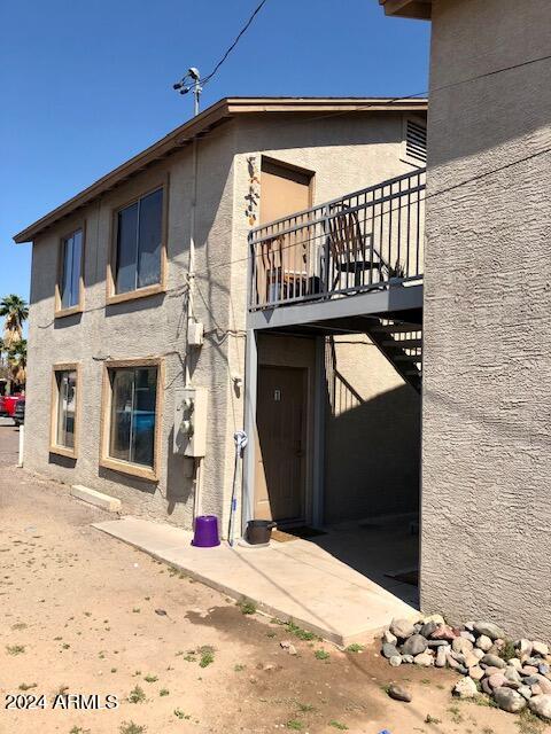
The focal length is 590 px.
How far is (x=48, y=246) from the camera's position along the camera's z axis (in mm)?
13625

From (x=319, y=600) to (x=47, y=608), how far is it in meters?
2.52

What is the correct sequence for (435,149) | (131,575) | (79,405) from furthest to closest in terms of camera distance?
(79,405)
(131,575)
(435,149)

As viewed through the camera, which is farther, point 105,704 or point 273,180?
point 273,180

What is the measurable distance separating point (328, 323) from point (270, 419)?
1.74 m

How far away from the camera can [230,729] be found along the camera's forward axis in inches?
139

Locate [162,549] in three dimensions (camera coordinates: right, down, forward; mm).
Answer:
(-1392, 2255, 7262)

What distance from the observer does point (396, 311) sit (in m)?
5.96

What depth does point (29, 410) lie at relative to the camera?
14.3m

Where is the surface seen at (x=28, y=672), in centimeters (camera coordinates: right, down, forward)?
(-176, 218, 420)

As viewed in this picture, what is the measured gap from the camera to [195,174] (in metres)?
8.59

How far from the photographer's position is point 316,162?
884cm

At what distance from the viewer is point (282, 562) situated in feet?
22.2

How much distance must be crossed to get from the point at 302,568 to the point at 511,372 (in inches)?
131

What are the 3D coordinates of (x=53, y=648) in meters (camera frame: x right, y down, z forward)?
(-1.73, 2.20, 4.60)

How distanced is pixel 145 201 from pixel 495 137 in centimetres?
656

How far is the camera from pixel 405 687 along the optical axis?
161 inches

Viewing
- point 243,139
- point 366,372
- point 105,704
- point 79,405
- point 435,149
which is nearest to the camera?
point 105,704

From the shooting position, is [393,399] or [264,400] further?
[393,399]

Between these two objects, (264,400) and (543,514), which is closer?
(543,514)

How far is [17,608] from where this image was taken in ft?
17.9

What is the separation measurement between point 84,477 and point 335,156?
735cm

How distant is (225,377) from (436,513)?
11.9ft
